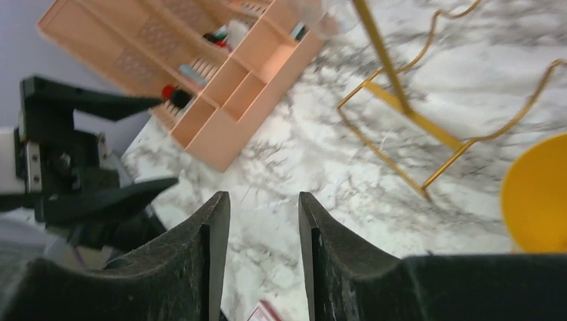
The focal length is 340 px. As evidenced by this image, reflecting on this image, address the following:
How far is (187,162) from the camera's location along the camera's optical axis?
62.5 centimetres

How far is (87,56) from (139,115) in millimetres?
200

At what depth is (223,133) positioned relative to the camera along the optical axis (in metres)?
0.518

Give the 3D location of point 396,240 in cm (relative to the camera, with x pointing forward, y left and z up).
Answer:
(36.7, -12.3, -8.7)

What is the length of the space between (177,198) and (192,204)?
4.5cm

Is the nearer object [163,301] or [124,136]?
[163,301]

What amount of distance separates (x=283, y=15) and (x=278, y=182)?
11.24 inches

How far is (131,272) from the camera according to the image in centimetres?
6.3

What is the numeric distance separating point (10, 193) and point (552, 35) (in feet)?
1.831

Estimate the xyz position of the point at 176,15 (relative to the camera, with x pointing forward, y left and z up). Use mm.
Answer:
(676, 221, 298)

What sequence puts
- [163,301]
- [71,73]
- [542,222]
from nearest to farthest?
[163,301]
[542,222]
[71,73]

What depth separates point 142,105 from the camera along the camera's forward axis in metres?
0.357

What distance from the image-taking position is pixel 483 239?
32.5cm

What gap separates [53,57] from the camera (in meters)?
0.646

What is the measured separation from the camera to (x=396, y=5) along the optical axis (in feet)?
1.680

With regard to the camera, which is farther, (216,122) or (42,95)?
(216,122)

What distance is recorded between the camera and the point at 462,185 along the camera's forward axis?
1.165ft

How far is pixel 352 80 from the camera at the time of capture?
19.44 inches

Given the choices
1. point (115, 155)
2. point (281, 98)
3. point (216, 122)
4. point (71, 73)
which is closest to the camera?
point (216, 122)

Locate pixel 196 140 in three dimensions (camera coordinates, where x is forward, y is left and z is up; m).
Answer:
(0.493, 0.130, 0.030)

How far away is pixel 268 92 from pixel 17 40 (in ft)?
1.603

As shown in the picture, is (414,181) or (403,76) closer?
(414,181)

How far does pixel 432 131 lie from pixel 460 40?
164 mm
